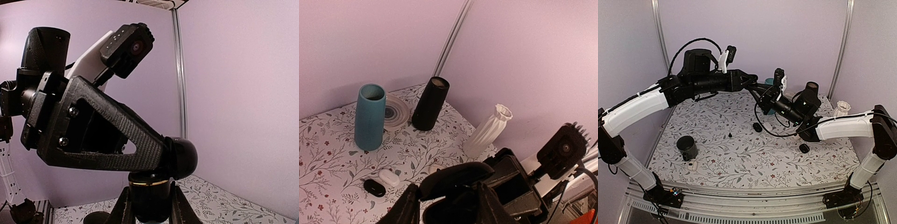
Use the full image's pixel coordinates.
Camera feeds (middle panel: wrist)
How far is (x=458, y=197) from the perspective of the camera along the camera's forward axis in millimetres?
88

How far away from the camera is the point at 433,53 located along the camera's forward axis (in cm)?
76.6

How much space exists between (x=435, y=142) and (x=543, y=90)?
0.485 metres

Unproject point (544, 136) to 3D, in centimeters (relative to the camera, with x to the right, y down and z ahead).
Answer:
(43.1, 12.0, 61.1)

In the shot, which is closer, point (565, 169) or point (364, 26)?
point (565, 169)

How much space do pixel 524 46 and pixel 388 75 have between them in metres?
0.583

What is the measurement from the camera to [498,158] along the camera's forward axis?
16.8 centimetres

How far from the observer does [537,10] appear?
0.479 meters

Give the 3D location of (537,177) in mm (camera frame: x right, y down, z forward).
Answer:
(98, 73, 143)

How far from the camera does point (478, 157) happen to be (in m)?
0.641

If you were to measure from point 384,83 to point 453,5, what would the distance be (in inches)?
18.47

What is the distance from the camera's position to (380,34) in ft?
1.572

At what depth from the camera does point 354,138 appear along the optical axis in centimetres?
47.6

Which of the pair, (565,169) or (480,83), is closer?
(565,169)

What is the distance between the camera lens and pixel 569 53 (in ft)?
1.498

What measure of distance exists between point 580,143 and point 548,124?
58.6cm

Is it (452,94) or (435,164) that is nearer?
(435,164)

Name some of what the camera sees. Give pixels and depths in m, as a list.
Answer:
- case (458, 175): 0.089 m
